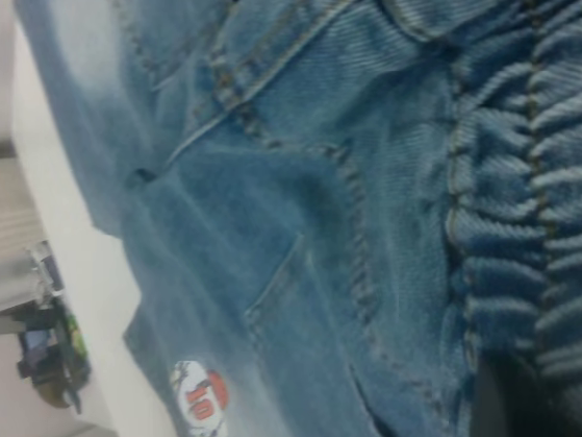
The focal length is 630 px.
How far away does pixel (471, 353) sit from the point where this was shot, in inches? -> approximately 6.0 inches
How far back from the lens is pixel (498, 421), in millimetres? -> approximately 103 millimetres
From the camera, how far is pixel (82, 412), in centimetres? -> approximately 243.3 centimetres
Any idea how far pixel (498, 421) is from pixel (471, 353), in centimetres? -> approximately 5.1 centimetres
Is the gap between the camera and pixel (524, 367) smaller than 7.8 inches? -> yes
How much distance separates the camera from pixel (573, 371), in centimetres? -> approximately 12.2 centimetres
